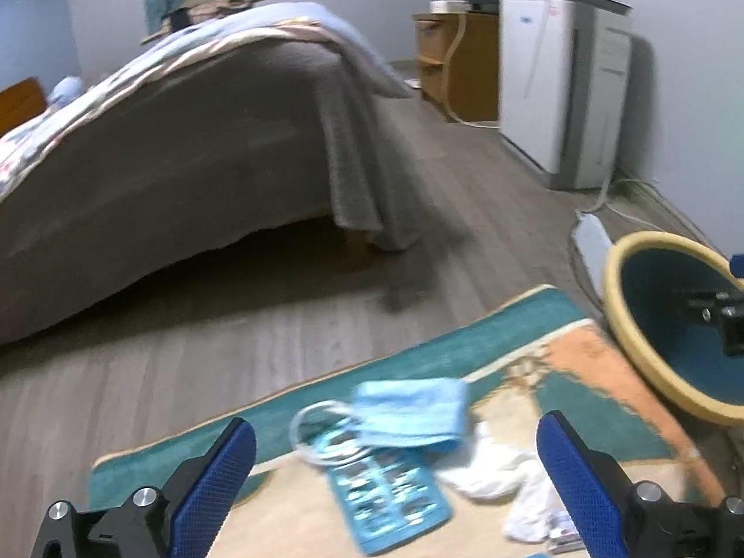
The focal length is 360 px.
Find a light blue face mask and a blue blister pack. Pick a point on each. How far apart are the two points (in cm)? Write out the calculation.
Light blue face mask: at (410, 410), depth ≈ 23.8 cm
Blue blister pack: at (389, 498), depth ≈ 22.1 cm
Gap in the image plane ≈ 6.0 cm
Depth gap = 23.8 − 22.1 = 1.7 cm
Total distance = √(gap in the image plane² + depth gap²) = √(6.0² + 1.7²) = 6.2 cm
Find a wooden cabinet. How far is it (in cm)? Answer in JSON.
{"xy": [468, 69], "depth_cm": 116.5}
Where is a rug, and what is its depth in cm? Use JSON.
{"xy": [293, 530], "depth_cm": 21.4}
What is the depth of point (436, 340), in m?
0.304
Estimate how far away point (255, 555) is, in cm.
20.1
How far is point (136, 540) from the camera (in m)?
0.049
